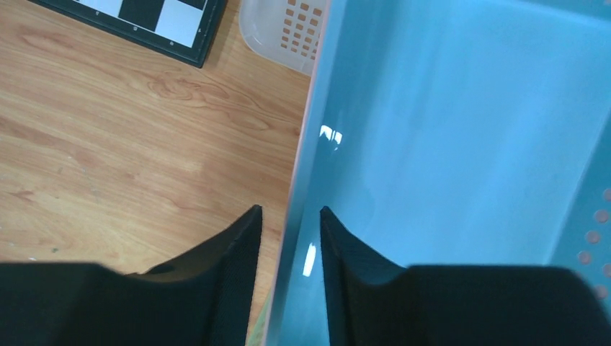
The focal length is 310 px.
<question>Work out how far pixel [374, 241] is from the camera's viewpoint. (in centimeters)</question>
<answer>about 21.5 cm</answer>
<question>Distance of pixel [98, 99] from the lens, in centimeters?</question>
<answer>about 31.4 cm</answer>
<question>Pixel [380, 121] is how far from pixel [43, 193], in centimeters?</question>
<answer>about 35.1 cm</answer>
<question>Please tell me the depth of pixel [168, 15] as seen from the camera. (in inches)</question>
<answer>about 11.4 in</answer>
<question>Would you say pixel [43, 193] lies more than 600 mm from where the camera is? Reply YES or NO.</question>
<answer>NO</answer>
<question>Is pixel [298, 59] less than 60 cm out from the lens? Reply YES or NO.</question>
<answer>YES</answer>
